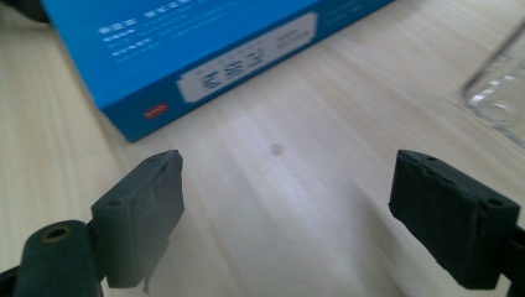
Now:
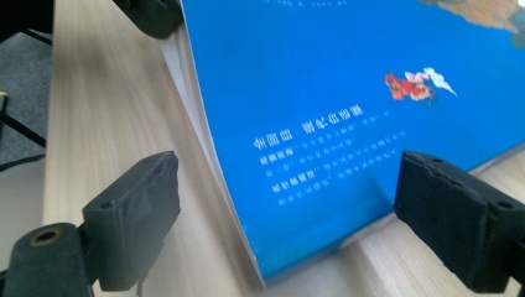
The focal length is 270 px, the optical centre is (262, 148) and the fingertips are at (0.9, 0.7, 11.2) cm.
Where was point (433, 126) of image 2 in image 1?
out of view
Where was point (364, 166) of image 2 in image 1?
[194, 28]
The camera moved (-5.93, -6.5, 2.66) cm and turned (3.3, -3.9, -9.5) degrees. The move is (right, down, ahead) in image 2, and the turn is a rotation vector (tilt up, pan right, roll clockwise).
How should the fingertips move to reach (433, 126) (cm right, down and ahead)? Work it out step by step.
Same point in image 1: out of view, so can't triangulate
Depth by eye ≈ 12.4 cm
Right of the camera = (x - centre x) × depth / focal length = (433 - 262) × 12.4 / 270 = 7.9 cm
Down from the camera = (y - centre y) × depth / focal length = (126 - 148) × 12.4 / 270 = -1.0 cm
Offset = (right, down, depth) - fingertips = (7.9, -1.0, 12.4) - (0.9, 0.7, 11.2) = (7.0, -1.7, 1.2) cm
Would the fingertips close on that exact spot? no
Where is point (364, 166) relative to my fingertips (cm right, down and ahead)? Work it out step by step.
Same point in image 1: (194, 28)
Lens distortion: small
With the camera's turn undone = (194, 28) rotated by (-3.3, 3.9, 9.5) degrees = (233, 40)
Shift in x = 233 - 364 = -131 px
Pixels from centre = 233 - 262 = -29 px
Depth = (focal length × move right - pixels from centre × move ahead) / shift = (270 × (-5.93) - (-29) × 2.66) / (-131) = (-1601.1 - (-77.14)) / (-131) = -1523.96 / (-131) = 11.6 cm
Right of the camera = (x - centre x) × depth / focal length = (364 - 262) × 11.6 / 270 = 4.4 cm
Down from the camera = (y - centre y) × depth / focal length = (166 - 148) × 11.6 / 270 = 0.8 cm
Offset = (right, down, depth) - fingertips = (4.4, 0.8, 11.6) - (0.9, 0.7, 11.2) = (3.5, 0.1, 0.4) cm
Would the fingertips close on that exact spot? maybe
